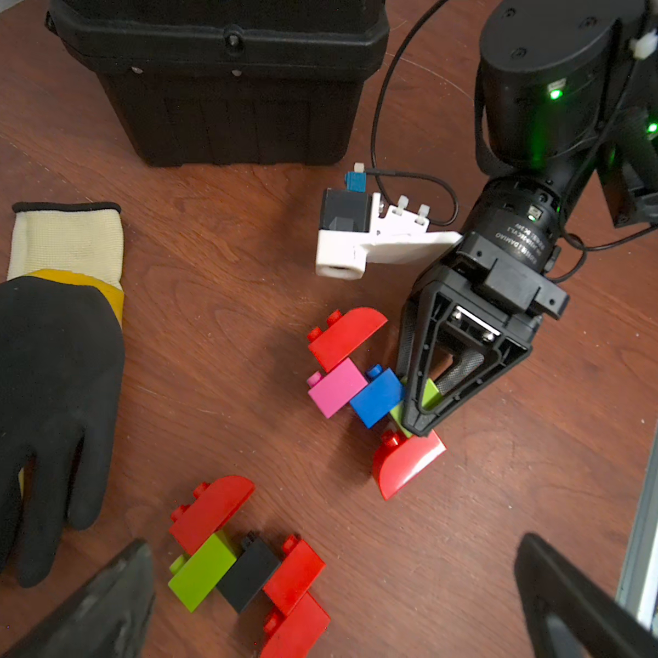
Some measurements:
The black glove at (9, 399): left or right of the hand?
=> Confirmed: left.
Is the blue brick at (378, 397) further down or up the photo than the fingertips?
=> The blue brick at (378, 397) is further up in the photo.
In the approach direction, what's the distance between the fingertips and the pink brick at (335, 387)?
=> Close to 122 mm.
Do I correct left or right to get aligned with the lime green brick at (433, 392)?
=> Right, I think.
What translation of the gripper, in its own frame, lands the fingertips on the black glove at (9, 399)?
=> In the end effector's own frame, reaching the black glove at (9, 399) takes a move of 208 mm left, 49 mm down and 129 mm forward.
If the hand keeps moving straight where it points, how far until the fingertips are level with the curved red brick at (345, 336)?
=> 140 mm ahead.
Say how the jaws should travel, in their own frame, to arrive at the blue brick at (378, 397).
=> In the end effector's own frame, reaching the blue brick at (378, 397) takes a move of 23 mm right, 40 mm down and 118 mm forward.
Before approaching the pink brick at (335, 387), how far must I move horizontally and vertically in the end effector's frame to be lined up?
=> To center the pink brick at (335, 387) on the tool axis, the gripper moves 2 mm left and 37 mm down.
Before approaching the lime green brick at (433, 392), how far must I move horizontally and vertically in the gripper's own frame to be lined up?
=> The gripper should go 56 mm right and 38 mm down.
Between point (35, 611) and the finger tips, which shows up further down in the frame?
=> In the frame, point (35, 611) appears further down.
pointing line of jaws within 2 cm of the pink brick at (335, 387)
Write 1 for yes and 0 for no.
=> 0
